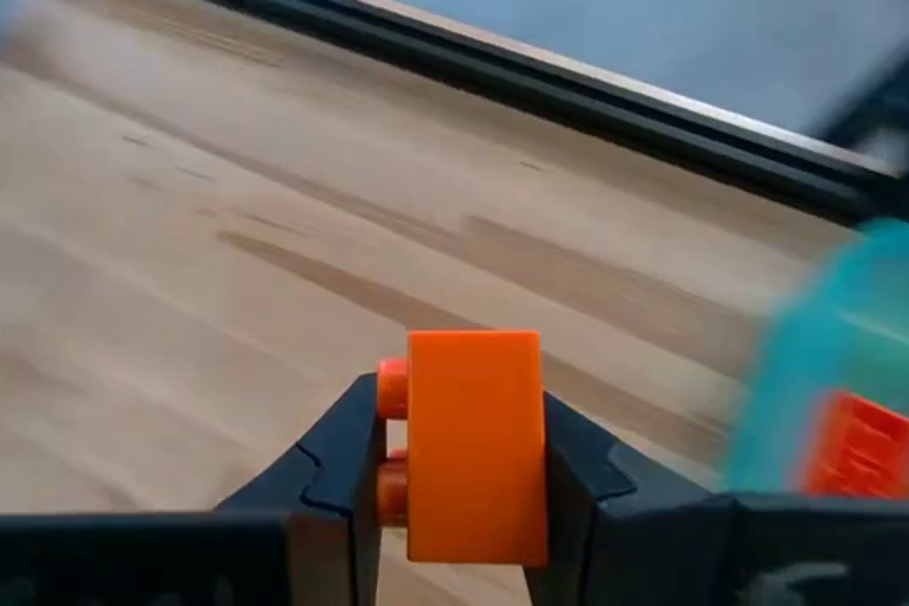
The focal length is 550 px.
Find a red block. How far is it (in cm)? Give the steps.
Position in the image: (475, 441)
Edges: (462, 330), (462, 563)
Size in the image = 563 - 330 = 233 px
True size ≈ 3.3 cm
Depth = focal length × true size / size in the image = 550 × 3.3 / 233 = 7.8 cm
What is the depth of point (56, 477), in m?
0.271
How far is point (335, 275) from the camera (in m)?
0.290
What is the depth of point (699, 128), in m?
0.292
